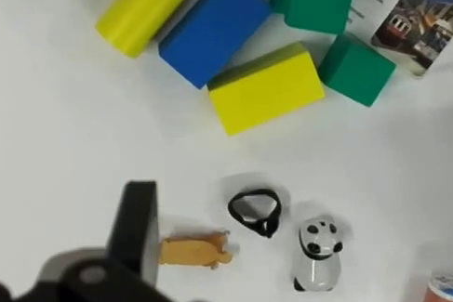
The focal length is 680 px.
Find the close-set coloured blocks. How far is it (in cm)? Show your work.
Position in the image: (233, 12)
Edges: (191, 6), (239, 49)
Size in the image = √((239 - 191)² + (49 - 6)²) = 64 px
Actual size ≈ 3.4 cm
Distance from the camera = focal length · actual size / size in the image = 680 · 3.4 / 64 = 36.1 cm
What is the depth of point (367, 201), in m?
0.435
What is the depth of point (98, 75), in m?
0.396
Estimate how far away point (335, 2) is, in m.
0.334
